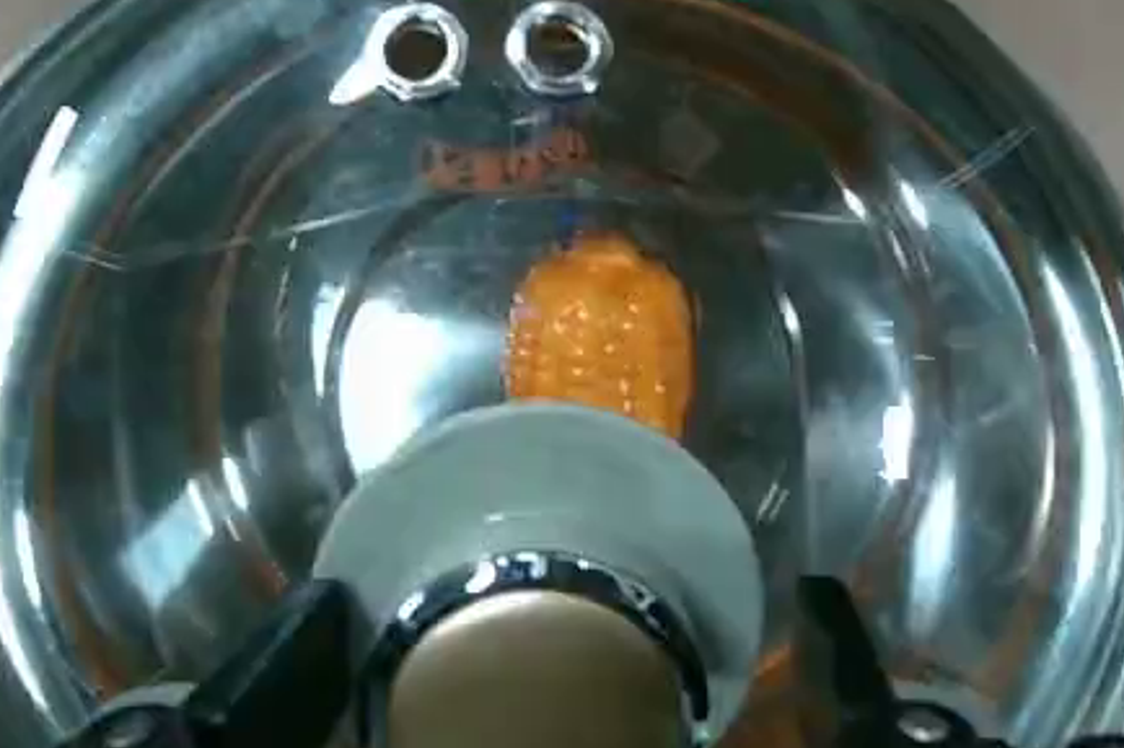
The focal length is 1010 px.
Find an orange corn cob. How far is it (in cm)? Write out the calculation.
Pixel: (604, 317)
Opposite edges: (513, 304), (690, 347)
Apparent size = √((690 − 513)² + (347 − 304)²) = 182 px
Real size ≈ 3.8 cm
Depth = focal length × real size ÷ apparent size = 1010 × 3.8 ÷ 182 = 21.1 cm
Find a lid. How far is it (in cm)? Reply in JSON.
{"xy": [552, 115], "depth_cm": 20.0}
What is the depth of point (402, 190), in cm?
20.4
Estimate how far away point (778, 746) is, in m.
0.18
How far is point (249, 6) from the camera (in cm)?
18.0
